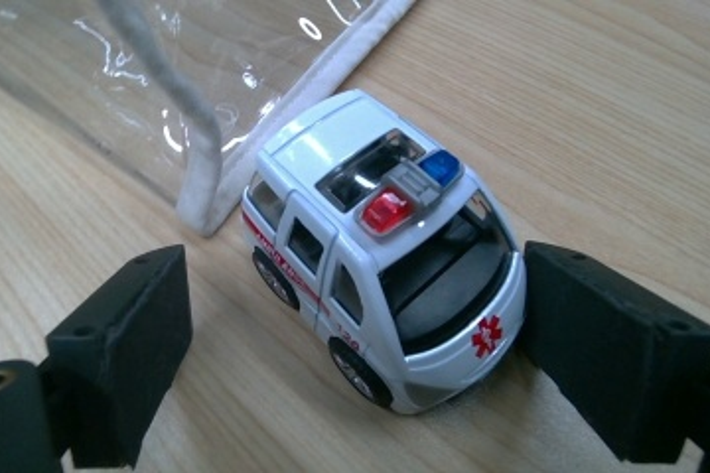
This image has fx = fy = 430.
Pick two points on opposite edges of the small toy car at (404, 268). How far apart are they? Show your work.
Real size ~ 6.1 cm
Endpoints: (285, 126), (489, 369)
Size in the image = sqrt((489 - 285)**2 + (369 - 126)**2) = 317 px
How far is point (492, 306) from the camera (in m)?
0.080
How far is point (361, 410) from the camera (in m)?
0.094
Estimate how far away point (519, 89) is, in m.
0.141
